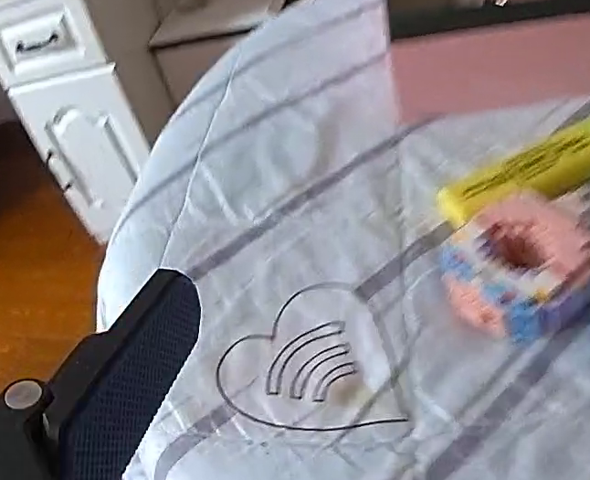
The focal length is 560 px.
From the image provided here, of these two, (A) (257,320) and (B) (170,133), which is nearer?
(A) (257,320)

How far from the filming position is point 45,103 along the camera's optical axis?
1.073m

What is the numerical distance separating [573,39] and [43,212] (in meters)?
1.558

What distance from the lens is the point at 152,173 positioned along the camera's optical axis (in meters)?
0.297

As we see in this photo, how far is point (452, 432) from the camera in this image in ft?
0.535

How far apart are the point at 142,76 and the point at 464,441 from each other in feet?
3.558

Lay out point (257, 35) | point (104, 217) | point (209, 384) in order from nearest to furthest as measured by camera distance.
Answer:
point (209, 384), point (257, 35), point (104, 217)

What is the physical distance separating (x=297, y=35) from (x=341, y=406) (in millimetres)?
265

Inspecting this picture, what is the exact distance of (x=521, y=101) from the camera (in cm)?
25.8

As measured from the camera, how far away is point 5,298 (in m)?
1.337

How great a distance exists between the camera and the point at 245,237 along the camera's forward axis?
244 millimetres

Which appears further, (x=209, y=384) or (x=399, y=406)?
(x=209, y=384)

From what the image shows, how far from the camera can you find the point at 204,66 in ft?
3.748

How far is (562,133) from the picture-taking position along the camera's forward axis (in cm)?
22.0

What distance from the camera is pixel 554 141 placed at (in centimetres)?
21.8

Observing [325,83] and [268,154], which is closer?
[268,154]

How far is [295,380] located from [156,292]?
0.319ft

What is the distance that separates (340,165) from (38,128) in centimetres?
105.9

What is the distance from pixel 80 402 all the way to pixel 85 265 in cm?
135.7

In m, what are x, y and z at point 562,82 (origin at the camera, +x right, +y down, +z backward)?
(0.132, -0.076, -0.248)

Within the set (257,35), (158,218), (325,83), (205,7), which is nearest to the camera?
(158,218)

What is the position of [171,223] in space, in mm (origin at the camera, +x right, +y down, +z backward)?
(-59, -6, -264)

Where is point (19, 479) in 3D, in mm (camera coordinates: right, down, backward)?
(-37, 33, -63)
